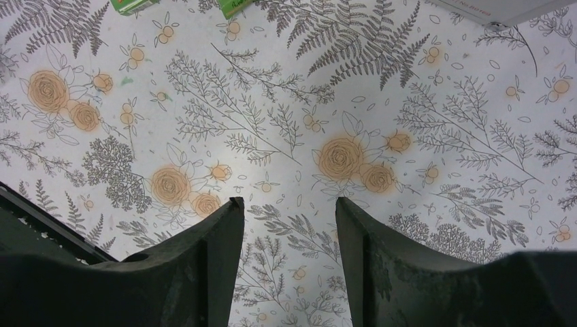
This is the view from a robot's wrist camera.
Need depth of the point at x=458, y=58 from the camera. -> roughly 257 mm
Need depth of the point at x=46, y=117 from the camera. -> roughly 289 mm
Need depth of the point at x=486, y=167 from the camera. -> roughly 276 mm
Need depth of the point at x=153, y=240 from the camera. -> roughly 311 mm
